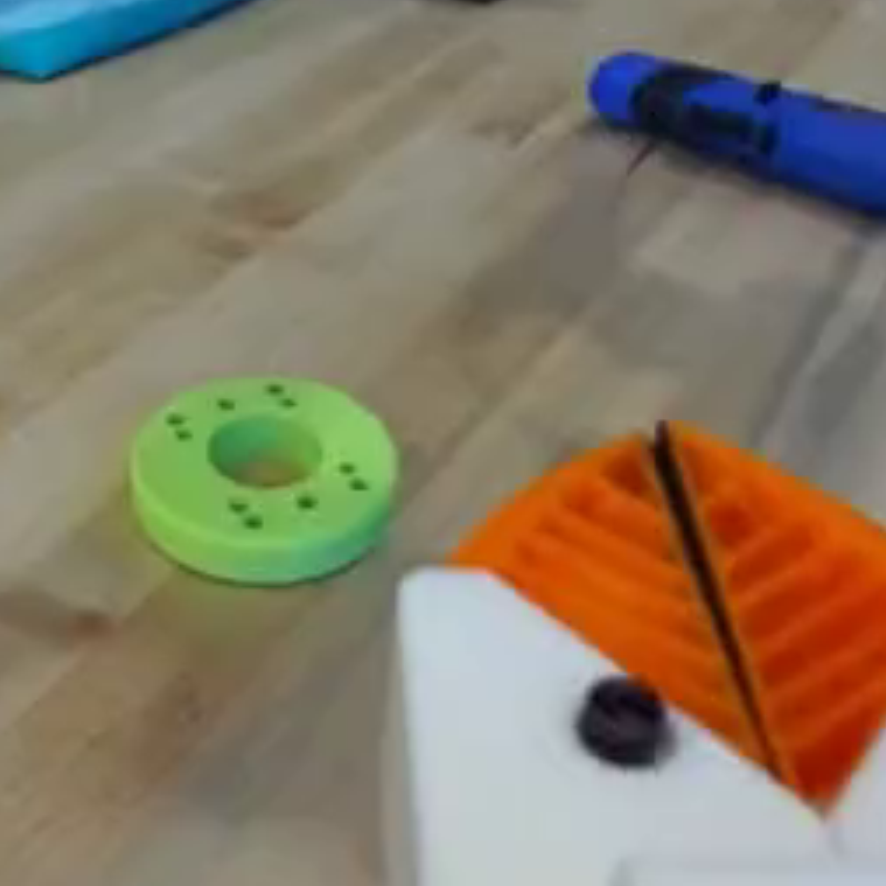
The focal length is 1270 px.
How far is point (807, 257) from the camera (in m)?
0.577
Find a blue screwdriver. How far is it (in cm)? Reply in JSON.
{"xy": [807, 138], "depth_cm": 60.1}
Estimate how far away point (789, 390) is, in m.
0.495
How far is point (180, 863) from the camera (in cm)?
32.0
